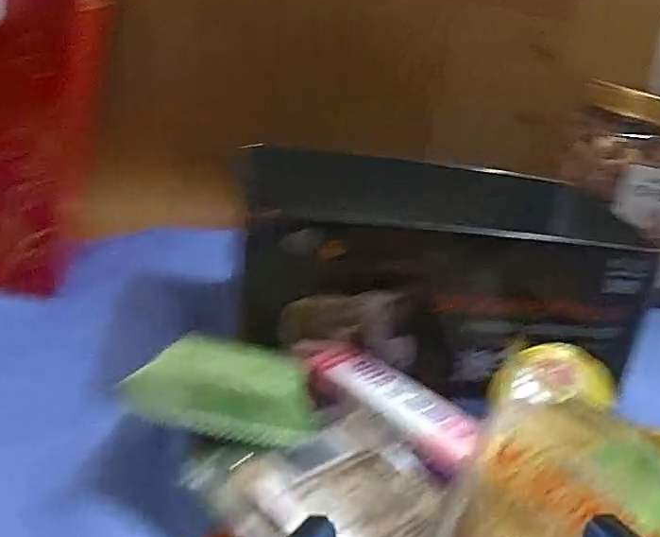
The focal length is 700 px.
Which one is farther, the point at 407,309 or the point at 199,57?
the point at 199,57

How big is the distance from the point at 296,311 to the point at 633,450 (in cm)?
14.8

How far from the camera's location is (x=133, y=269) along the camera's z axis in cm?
41.0

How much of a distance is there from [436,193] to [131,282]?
0.184 metres

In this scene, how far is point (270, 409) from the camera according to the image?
23.5cm

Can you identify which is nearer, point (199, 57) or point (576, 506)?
point (576, 506)

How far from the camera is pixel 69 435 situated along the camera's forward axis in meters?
0.265

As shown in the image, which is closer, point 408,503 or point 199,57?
point 408,503

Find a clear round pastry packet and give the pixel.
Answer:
[530,529]

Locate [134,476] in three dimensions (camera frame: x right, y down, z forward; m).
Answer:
(-0.075, 0.074, 0.248)

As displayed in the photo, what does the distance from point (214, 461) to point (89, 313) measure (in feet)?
0.537

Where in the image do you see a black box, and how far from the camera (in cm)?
(443,266), 29.8 cm

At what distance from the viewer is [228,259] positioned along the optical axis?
17.05 inches

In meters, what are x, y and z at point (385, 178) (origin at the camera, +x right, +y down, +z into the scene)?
(0.031, -0.052, 0.403)

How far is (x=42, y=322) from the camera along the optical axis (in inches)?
13.41

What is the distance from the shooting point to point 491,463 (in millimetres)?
202

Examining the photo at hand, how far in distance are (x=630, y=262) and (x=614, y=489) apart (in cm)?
14.5

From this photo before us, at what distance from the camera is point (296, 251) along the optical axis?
0.287 metres

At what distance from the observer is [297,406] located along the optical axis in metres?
0.238
